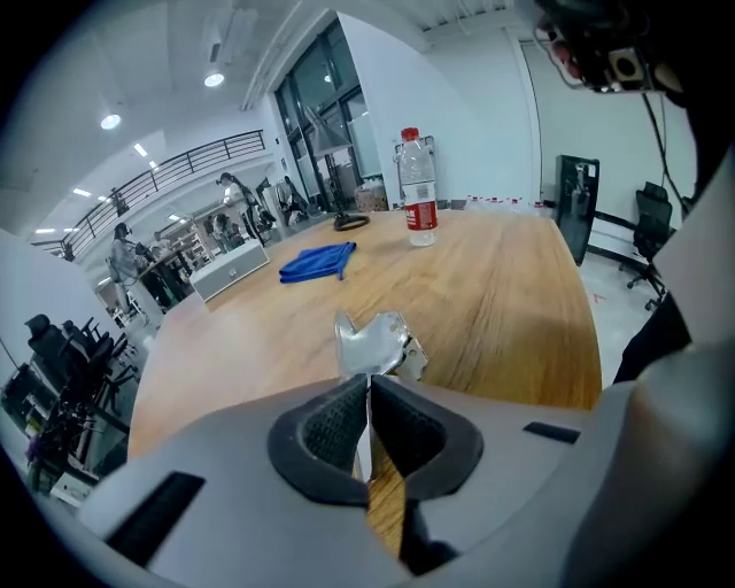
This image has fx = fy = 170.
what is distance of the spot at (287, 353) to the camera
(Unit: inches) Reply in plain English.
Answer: It's roughly 8 inches from the lens.
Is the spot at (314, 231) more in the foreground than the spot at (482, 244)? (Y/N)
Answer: N
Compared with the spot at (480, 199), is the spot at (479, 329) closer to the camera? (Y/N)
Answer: Y
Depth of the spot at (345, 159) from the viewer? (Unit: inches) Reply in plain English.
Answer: Looks like 125 inches.
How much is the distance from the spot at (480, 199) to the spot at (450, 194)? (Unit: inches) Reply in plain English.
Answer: I get 17 inches.
